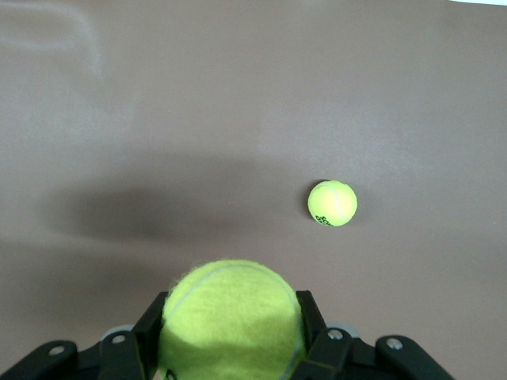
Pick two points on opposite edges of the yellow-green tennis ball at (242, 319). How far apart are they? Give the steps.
Real span ≈ 5.8 cm
Edge pixels: (162, 319), (301, 319)
Span in pixels = 301 - 162 = 139 px
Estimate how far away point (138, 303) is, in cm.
52.9
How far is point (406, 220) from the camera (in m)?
0.463
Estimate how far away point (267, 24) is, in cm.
45.6
